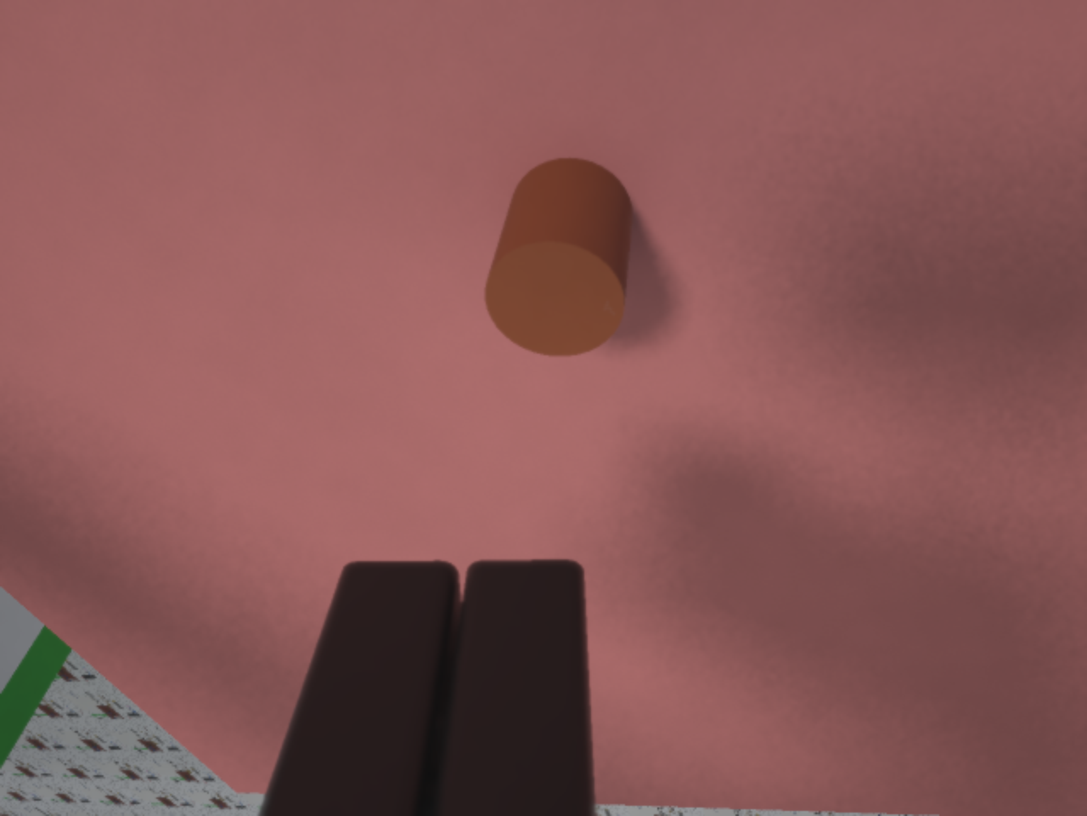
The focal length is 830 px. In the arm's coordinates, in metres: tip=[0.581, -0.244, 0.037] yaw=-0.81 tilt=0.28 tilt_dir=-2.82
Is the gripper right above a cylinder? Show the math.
Cylinder: at (563, 259)
Where the gripper would land: (536, 327)
Offset right in the picture ≈ 0.005 m
Offset up in the picture ≈ 0.012 m
Picture right, in the arm's axes = (cos(yaw), sin(yaw)) = (cos(-0.81), sin(-0.81)) = (0.689, -0.724)
Picture up, in the arm's axes = (-sin(yaw), cos(yaw)) = (0.724, 0.689)
Move = offset right * picture right + offset up * picture up = 0.005 * (0.689, -0.724) + 0.012 * (0.724, 0.689) = (0.012, 0.005) m
Goal = tip + move = (0.581, -0.244) + (0.012, 0.005) = (0.593, -0.239) m
Distance to move = sqrt(0.012^2 + 0.005^2) = 0.013 m
Lined up (within 0.02 m)? 0.013 < 0.02, so yes
